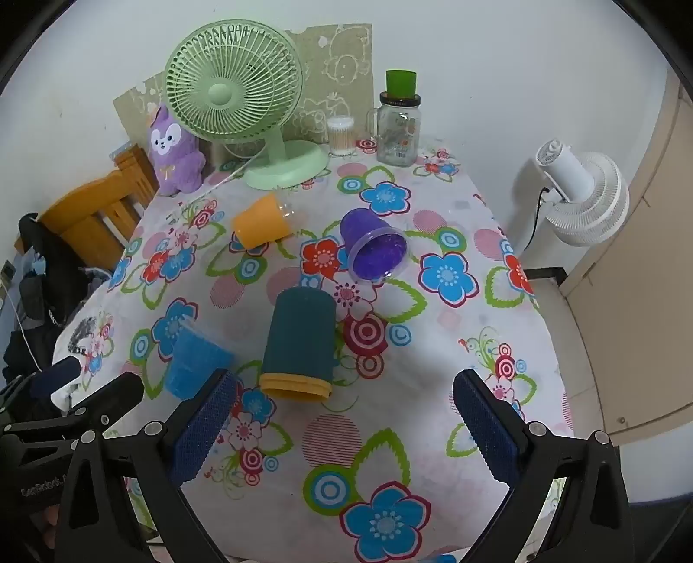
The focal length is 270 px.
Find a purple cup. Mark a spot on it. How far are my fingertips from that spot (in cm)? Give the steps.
Where the fingertips would meet: at (346, 369), depth ≈ 12.9 cm
Purple cup: at (357, 229), depth ≈ 29.6 cm
Forward = object depth - fingertip depth = 29.6 - 12.9 = 16.7 cm
Right of the fingertips ≈ 1.4 cm
Down from the fingertips ≈ -11.2 cm
Total distance = √(forward² + right² + down²) = √(16.7² + 1.4² + (-11.2)²) = 20.2 cm
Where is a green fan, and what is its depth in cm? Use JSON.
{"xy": [222, 86], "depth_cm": 24.1}
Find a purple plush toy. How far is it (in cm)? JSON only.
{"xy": [176, 159], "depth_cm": 42.4}
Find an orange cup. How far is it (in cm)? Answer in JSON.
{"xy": [263, 223], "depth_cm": 33.5}
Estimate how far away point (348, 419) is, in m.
0.246
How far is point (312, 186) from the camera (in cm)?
44.6
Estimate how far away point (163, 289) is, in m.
0.353
